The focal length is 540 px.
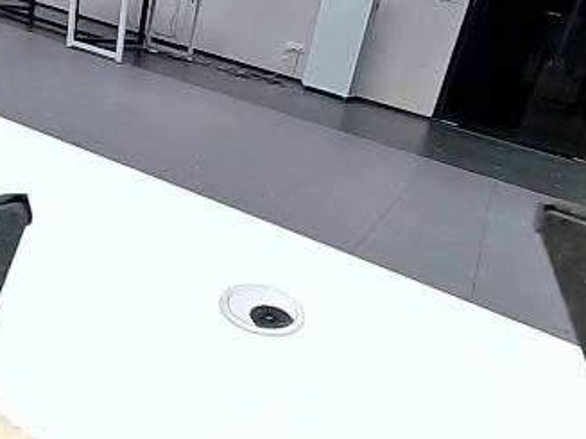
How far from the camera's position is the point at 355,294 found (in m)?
0.43

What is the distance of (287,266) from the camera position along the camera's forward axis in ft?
1.48

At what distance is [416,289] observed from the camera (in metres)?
0.47

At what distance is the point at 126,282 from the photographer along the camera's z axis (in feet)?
1.22

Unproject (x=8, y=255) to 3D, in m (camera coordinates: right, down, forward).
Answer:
(-0.047, 0.006, 0.091)

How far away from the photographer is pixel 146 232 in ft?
1.46

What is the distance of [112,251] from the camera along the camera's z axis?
0.41 m

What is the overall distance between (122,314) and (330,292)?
16.0cm

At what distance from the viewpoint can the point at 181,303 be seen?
0.37 m

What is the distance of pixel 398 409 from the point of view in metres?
0.32

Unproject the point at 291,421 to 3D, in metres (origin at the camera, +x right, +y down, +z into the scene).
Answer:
(-0.001, 0.104, 0.291)

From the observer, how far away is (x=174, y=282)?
0.39 meters

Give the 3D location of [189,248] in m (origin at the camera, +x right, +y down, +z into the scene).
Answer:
(-0.083, 0.022, 0.437)

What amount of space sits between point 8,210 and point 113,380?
218mm
